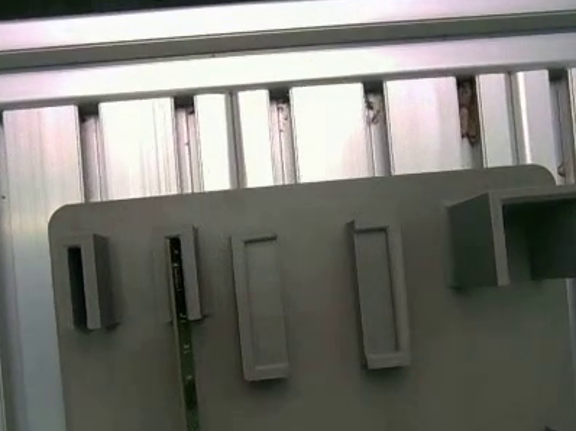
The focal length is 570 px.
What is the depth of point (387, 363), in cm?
21.8
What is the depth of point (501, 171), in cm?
23.4
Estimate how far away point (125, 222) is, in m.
0.228
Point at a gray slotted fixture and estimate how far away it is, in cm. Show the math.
Position in the image: (348, 356)
Edge pixels: (67, 420), (572, 375)
Size in the image = sqrt((572 - 67)^2 + (420 - 375)^2) = 507 px
True size ≈ 20.5 cm
Distance = focal length * true size / size in the image = 570 * 20.5 / 507 = 23.0 cm
